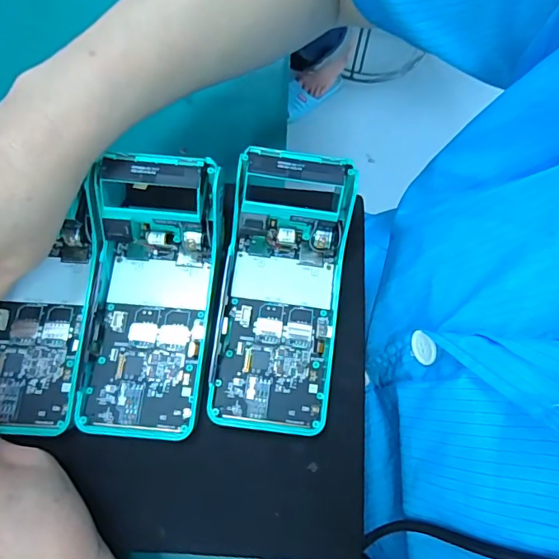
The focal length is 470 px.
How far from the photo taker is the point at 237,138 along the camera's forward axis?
0.394m

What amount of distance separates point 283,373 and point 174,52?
20.2 cm

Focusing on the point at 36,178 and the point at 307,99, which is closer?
the point at 36,178

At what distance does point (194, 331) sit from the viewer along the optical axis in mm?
311

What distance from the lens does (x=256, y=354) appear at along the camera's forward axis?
0.308m

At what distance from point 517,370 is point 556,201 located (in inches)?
3.02

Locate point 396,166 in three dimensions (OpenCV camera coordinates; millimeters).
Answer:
(293, -283, 1185)

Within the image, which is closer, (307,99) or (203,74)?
(203,74)

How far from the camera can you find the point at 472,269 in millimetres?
254

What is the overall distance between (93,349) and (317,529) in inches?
7.07

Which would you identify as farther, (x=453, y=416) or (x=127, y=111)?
(x=127, y=111)

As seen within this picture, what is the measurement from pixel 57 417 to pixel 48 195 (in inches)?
5.41

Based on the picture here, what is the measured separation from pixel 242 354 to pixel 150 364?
0.060 metres

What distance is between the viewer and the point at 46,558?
23.1 centimetres

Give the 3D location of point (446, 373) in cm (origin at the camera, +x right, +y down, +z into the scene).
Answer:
(8.6, 4.9, 24.4)

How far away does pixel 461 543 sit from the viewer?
22.3 centimetres

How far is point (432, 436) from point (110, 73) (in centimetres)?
25.4

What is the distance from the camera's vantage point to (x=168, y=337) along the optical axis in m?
0.310

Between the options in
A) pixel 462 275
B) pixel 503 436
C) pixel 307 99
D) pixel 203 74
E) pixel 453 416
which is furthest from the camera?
pixel 307 99

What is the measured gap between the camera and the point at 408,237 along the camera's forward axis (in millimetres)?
304

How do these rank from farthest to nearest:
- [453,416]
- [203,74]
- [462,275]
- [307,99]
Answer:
[307,99], [203,74], [462,275], [453,416]

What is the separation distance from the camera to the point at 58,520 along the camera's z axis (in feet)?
0.792

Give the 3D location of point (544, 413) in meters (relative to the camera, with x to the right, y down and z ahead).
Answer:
(0.103, 0.052, 0.184)
